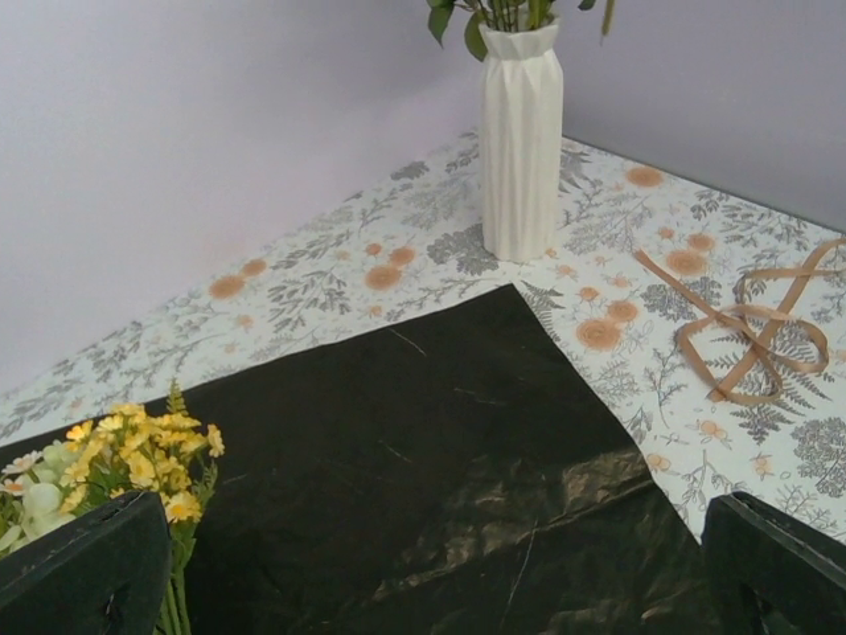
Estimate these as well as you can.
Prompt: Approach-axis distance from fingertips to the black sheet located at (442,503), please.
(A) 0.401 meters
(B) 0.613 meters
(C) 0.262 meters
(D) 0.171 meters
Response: (C)

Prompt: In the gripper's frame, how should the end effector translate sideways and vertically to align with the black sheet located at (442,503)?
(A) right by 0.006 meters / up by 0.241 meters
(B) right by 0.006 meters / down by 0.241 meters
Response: (B)

